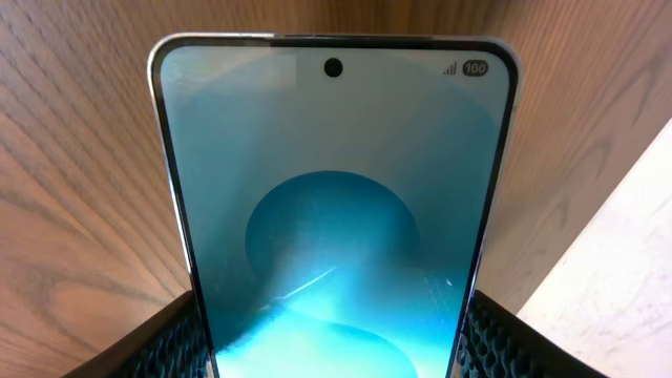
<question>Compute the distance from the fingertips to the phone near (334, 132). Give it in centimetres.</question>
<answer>About 5.1 centimeters.</answer>
